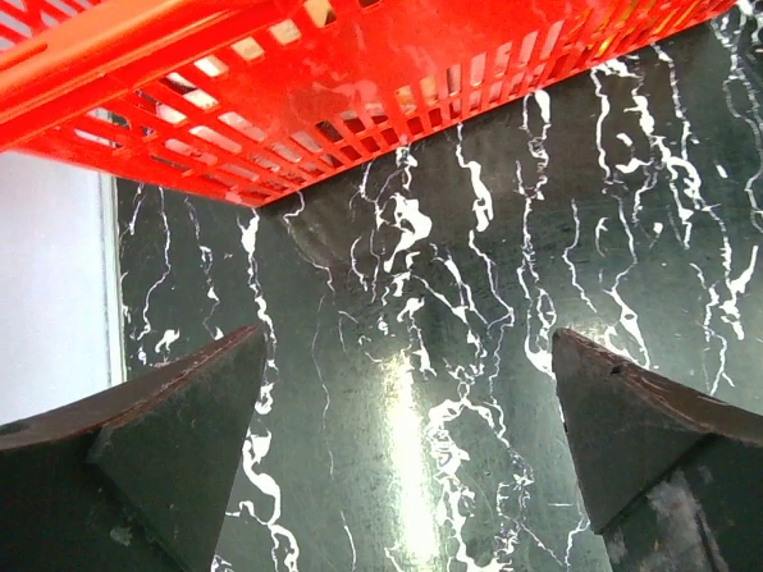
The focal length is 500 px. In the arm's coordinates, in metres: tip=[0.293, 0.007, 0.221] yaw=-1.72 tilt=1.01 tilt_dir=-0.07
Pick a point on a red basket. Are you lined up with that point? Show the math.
Red basket: pixel (240, 85)
Spot straight below the gripper: (445, 337)
Offset right in the picture ≈ -0.077 m
Offset up in the picture ≈ 0.105 m
Picture right, in the arm's axes = (cos(yaw), sin(yaw)) = (cos(-1.72), sin(-1.72)) = (-0.149, -0.989)
Picture up, in the arm's axes = (-sin(yaw), cos(yaw)) = (0.989, -0.149)
Move = offset right × picture right + offset up × picture up = -0.077 × (-0.149, -0.989) + 0.105 × (0.989, -0.149) = (0.115, 0.061) m
Target = tip + move = (0.293, 0.007) + (0.115, 0.061) = (0.408, 0.068) m
Distance to move = √(0.115² + 0.061²) = 0.130 m
Lined up (within 0.02 m)? 0.130 ≥ 0.02, so no
